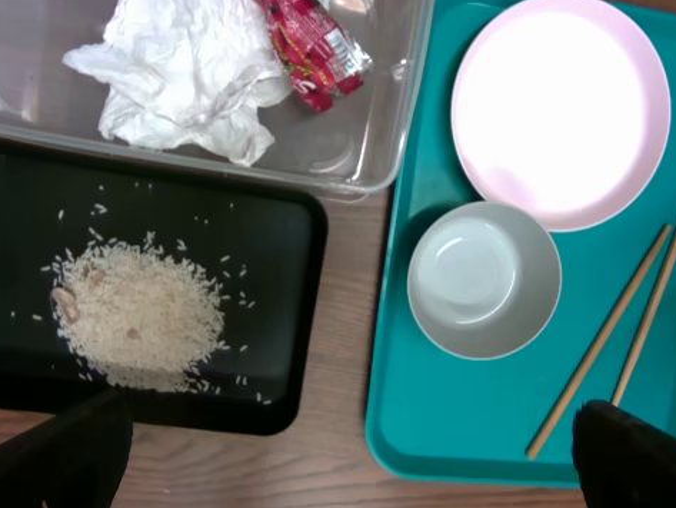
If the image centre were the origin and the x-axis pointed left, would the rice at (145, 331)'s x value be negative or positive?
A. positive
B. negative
A
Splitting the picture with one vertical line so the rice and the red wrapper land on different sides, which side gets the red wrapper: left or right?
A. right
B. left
A
